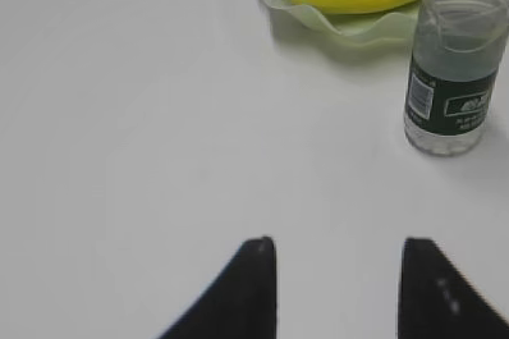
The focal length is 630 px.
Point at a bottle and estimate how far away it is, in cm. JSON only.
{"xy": [463, 28], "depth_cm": 37.6}
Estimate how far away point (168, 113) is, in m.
0.493
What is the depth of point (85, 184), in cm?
44.6
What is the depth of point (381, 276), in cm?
39.1
